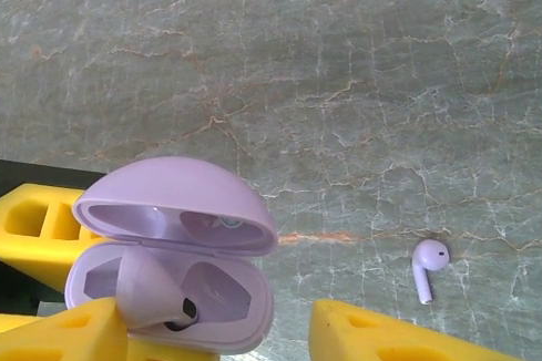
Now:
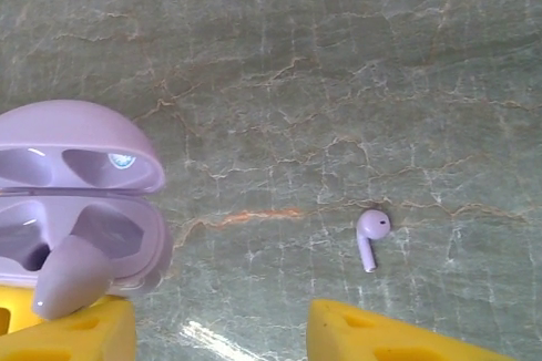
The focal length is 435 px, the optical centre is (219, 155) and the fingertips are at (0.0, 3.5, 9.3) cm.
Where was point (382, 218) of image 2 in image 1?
[440, 249]
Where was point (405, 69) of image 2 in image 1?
[468, 96]
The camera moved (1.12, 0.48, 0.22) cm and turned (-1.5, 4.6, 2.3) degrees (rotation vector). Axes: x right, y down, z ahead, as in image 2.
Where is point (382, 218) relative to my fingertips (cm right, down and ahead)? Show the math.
In image 1: (440, 249)
Lens distortion: small, but the shift is too small to rely on once the turn is undone
Depth by eye ≈ 23.0 cm
Right of the camera = (x - centre x) * depth / focal length = (382 - 219) * 23.0 / 435 = 8.6 cm
Down from the camera = (y - centre y) * depth / focal length = (218 - 155) * 23.0 / 435 = 3.3 cm
Offset = (right, down, depth) - fingertips = (8.6, 3.3, 23.0) - (0.0, 3.5, 9.3) = (8.6, -0.2, 13.7) cm
If I closed now, would that point be between the fingertips? no
